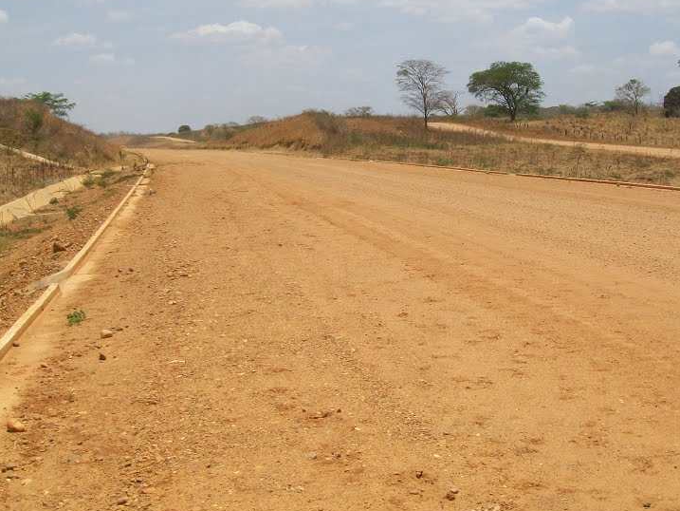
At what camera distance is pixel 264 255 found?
36.3 ft

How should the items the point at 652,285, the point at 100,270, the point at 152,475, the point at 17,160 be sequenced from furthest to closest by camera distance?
the point at 17,160 > the point at 100,270 > the point at 652,285 > the point at 152,475

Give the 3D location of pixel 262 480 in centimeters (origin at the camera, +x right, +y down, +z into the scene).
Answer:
(-47, 134, 450)

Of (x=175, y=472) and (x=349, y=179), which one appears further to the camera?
(x=349, y=179)

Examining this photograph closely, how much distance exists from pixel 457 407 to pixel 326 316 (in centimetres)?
256

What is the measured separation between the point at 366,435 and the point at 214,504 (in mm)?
1182

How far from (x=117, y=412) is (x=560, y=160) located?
2676 centimetres

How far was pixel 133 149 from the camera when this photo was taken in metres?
69.6

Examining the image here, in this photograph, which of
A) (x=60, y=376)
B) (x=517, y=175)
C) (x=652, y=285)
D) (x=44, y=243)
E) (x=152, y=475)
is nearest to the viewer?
(x=152, y=475)

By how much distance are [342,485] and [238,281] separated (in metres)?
5.29

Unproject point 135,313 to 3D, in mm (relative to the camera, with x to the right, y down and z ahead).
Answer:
(-2274, 645, 8250)

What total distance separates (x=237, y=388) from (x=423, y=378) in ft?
4.82

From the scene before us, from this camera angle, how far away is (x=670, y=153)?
96.2ft

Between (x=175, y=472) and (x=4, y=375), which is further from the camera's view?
(x=4, y=375)

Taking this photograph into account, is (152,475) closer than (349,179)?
Yes

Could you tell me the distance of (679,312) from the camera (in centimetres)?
731

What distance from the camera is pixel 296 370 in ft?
20.4

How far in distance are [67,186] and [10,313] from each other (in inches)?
816

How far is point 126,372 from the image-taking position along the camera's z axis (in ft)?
21.0

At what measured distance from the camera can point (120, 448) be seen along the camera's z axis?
4.98 metres

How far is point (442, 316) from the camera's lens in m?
7.54

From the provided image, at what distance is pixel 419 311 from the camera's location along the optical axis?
7.78m

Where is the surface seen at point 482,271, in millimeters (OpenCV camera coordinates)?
(1780, 192, 9329)
